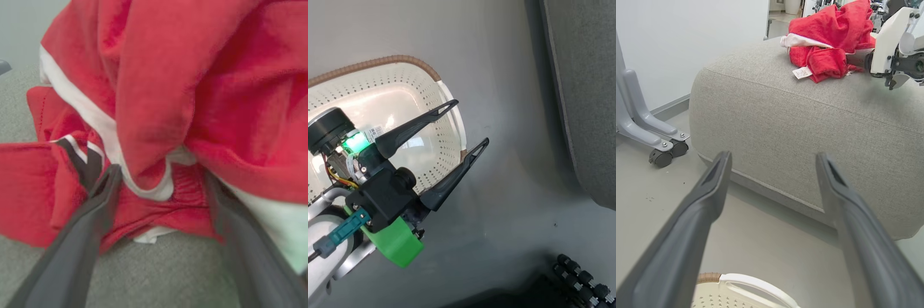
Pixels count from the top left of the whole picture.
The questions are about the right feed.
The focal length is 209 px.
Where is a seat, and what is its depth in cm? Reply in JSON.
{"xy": [819, 119], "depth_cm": 35.6}
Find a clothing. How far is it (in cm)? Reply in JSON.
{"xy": [831, 42], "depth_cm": 39.8}
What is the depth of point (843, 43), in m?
0.39
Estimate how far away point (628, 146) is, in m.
0.68
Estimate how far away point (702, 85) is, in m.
0.44
